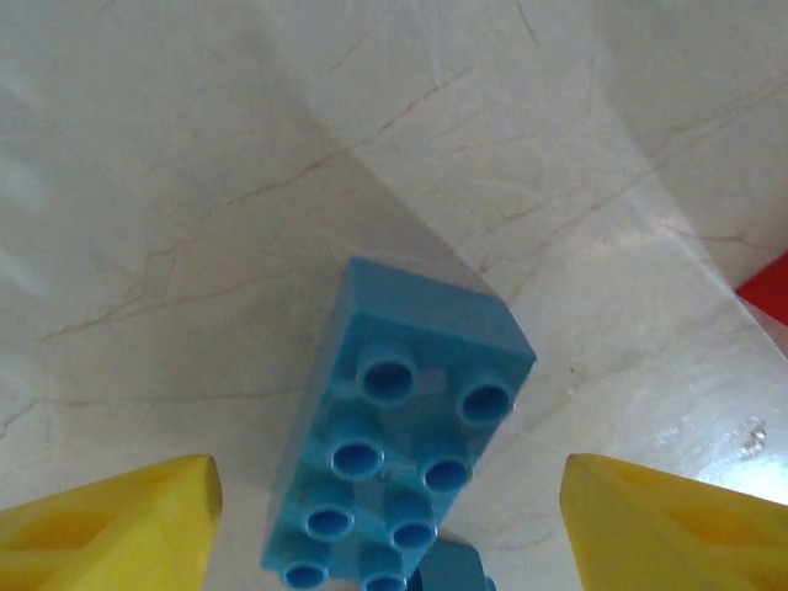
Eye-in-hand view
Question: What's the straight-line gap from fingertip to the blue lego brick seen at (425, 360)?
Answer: Approximately 1.2 inches.

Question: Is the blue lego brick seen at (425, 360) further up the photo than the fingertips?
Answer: Yes.

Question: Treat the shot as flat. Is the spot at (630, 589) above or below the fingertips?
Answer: Below.

